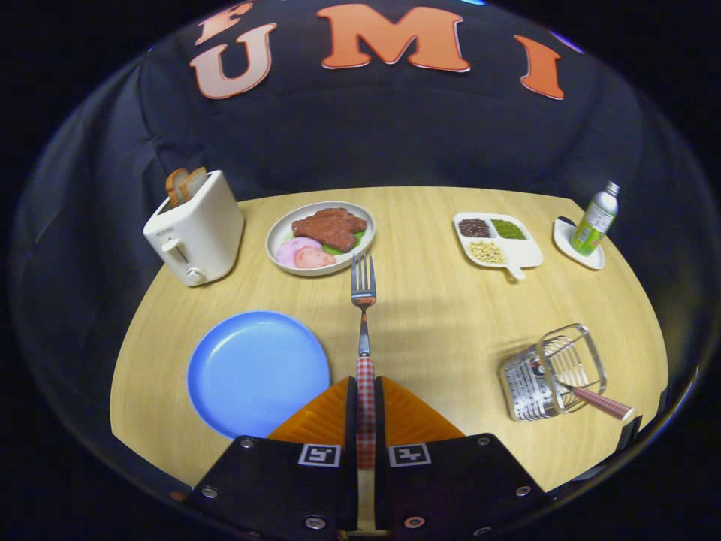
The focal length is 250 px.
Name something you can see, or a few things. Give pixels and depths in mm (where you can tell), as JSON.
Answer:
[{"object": "small saucer", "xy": [591, 261]}, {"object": "white toaster", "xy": [196, 228], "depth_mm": 328}, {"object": "spoon", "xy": [592, 398]}, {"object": "green bottle", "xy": [597, 219]}, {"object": "divided dish", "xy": [496, 240], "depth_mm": 403}, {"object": "wire cutlery holder", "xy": [553, 373]}]

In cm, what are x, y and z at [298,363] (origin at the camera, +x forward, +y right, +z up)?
(28.3, -7.9, -13.3)

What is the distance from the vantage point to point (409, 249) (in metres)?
0.428

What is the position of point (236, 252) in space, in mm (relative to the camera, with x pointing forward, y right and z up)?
(449, -249, 43)

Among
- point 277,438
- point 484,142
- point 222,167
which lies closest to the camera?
point 277,438

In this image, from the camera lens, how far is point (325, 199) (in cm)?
59.7

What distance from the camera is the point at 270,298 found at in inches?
14.87

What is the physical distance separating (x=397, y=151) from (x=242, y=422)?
0.735 meters

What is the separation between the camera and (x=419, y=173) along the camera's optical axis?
63.8 cm

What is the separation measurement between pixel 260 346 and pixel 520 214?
0.610 meters

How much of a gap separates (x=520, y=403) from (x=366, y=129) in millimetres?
705

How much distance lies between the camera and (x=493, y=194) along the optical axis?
557 mm

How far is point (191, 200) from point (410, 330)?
1.364 ft

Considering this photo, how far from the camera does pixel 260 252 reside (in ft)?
1.538

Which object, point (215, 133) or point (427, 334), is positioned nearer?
point (427, 334)

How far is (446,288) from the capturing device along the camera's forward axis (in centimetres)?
35.6

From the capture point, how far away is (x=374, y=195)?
1.920 feet

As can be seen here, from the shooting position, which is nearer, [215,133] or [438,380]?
[438,380]
